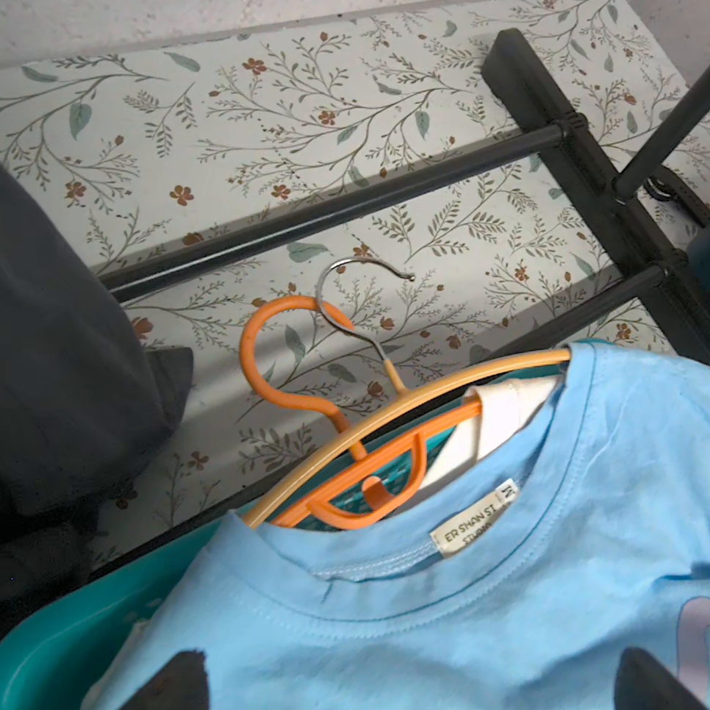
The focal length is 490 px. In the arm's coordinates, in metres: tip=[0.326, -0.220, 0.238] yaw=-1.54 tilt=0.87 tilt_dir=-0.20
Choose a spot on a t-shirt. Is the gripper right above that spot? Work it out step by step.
T-shirt: pixel (515, 647)
Going straight down, the gripper lands at: (350, 639)
Gap right in the image: about 0.069 m
Gap up in the image: about -0.004 m
Image right, in the arm's axes = (cos(yaw), sin(yaw)) = (cos(-1.54), sin(-1.54)) = (0.031, -1.000)
Image up, in the arm's axes = (-sin(yaw), cos(yaw)) = (1.000, 0.031)
Move = gap right * image right + gap up * image up = 0.069 * (0.031, -1.000) + (-0.004) * (1.000, 0.031) = (-0.002, -0.069) m
New position = tip + move = (0.326, -0.220) + (-0.002, -0.069) = (0.324, -0.289) m
Length of the move = sqrt((-0.002)^2 + (-0.069)^2) = 0.069 m
Lined up (within 0.02 m)? 0.069 >= 0.02, so no
